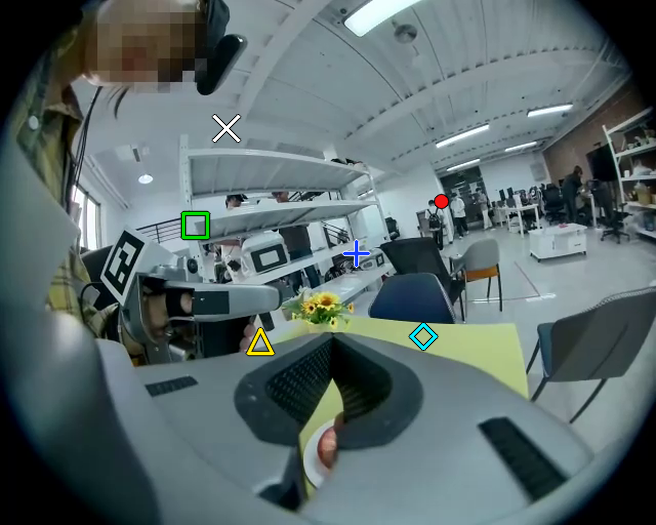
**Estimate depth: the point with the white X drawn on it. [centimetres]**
126 centimetres

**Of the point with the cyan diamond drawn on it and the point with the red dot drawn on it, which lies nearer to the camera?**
the point with the cyan diamond drawn on it

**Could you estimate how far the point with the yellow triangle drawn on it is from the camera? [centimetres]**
80 centimetres

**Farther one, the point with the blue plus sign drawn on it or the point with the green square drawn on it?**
the point with the blue plus sign drawn on it

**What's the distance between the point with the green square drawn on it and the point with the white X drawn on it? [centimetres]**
153 centimetres

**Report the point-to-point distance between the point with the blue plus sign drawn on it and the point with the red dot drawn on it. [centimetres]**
409 centimetres

